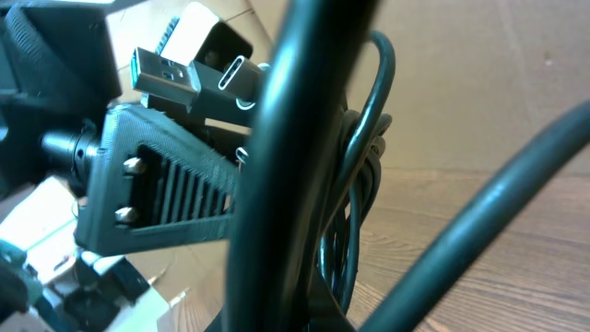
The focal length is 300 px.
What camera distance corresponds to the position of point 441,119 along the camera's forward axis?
0.681 metres

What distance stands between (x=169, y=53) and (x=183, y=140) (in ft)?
0.259

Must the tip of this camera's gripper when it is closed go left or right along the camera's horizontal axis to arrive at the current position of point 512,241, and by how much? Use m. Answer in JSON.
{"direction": "right", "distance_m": 0.365}

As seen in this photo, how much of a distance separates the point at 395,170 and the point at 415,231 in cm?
29.8

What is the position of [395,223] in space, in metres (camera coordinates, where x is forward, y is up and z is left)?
(0.692, -0.137, -0.238)

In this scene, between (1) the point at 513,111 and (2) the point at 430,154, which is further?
(2) the point at 430,154

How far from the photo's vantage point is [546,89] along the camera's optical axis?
495 mm

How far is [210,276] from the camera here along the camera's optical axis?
3.105ft

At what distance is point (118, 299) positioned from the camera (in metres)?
2.621

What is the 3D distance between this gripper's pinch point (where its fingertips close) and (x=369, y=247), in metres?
0.621

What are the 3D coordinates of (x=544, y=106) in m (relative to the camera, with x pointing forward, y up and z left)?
(0.512, 0.100, -0.435)

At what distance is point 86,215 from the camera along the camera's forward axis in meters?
0.126

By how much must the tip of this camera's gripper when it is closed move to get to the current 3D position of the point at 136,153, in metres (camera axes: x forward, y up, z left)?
(0.031, 0.039, 0.065)

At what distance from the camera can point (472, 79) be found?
0.576m

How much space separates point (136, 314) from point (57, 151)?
2800 millimetres

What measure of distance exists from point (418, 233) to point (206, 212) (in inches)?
23.31

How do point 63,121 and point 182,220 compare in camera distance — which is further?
point 63,121

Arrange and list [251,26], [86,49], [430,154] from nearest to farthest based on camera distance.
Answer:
1. [86,49]
2. [430,154]
3. [251,26]

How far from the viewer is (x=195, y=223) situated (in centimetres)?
12.4

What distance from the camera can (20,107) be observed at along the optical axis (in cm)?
19.3

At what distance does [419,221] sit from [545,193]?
0.226 meters

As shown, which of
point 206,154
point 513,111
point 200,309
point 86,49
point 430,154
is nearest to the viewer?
point 206,154

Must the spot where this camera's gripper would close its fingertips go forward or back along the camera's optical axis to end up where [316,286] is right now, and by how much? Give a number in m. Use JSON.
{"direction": "back", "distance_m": 0.022}

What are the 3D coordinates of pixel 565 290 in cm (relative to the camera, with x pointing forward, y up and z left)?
(39.2, -16.6, -36.1)

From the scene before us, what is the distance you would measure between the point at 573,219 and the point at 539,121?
175 mm

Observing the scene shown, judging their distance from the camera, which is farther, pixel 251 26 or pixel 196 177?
pixel 251 26

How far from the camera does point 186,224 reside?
0.125 m
